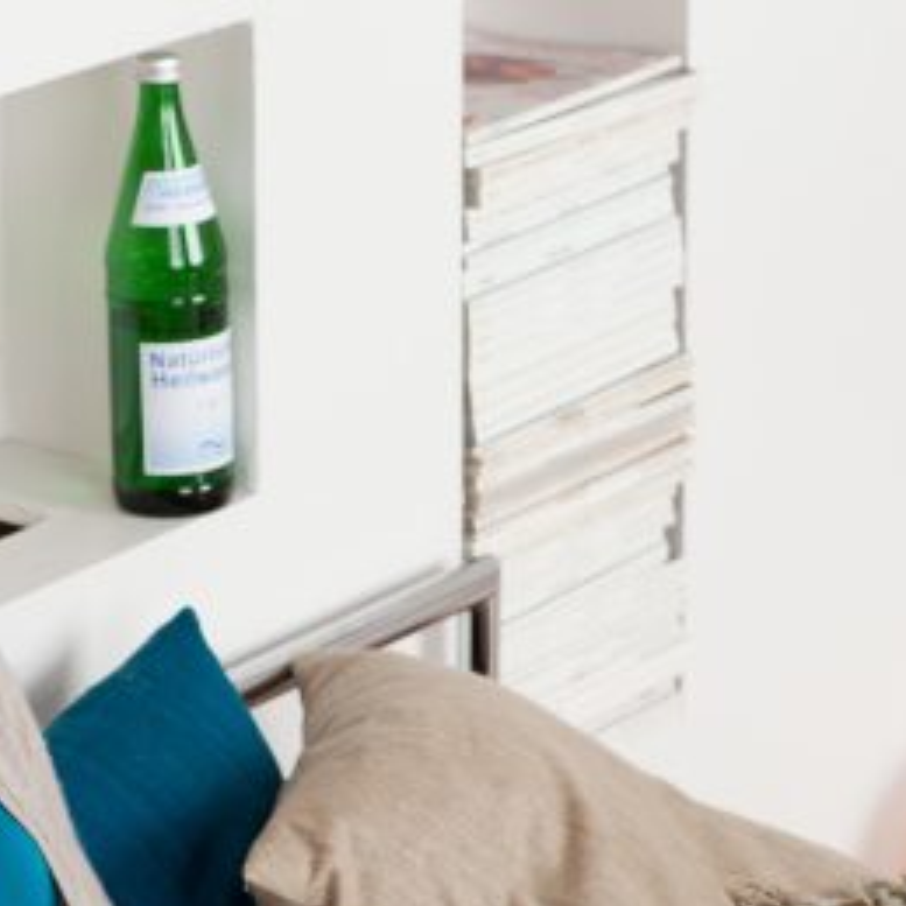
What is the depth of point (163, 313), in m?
2.693
